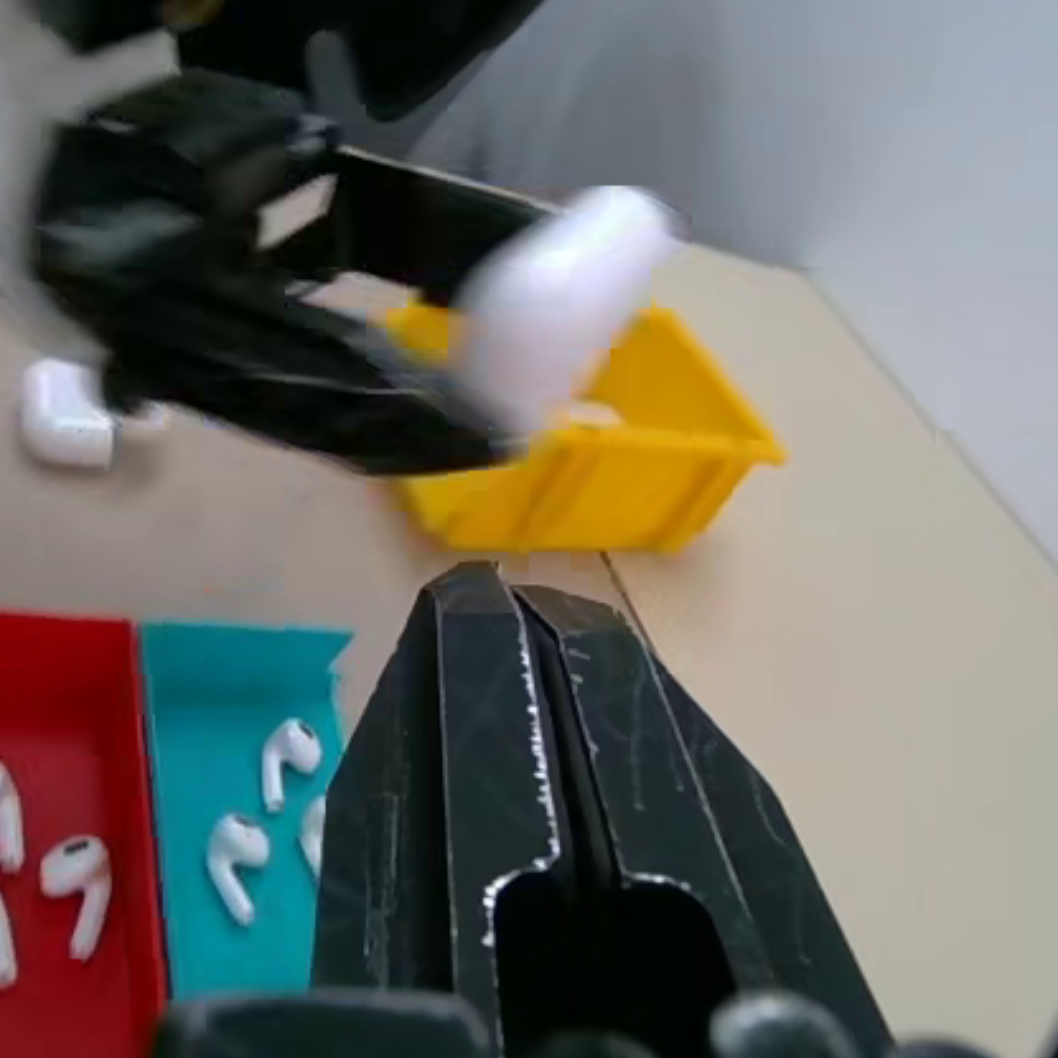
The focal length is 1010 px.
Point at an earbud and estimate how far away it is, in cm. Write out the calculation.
Position in the image: (77, 863)
Edges: (76, 838), (76, 960)
Span in pixels = 960 − 838 = 122 px
Real span ≈ 3.1 cm
Depth = focal length × real span ÷ span in pixels = 1010 × 3.1 ÷ 122 = 25.7 cm
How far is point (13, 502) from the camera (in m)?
0.358
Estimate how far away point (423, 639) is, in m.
0.077
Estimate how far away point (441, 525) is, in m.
0.408
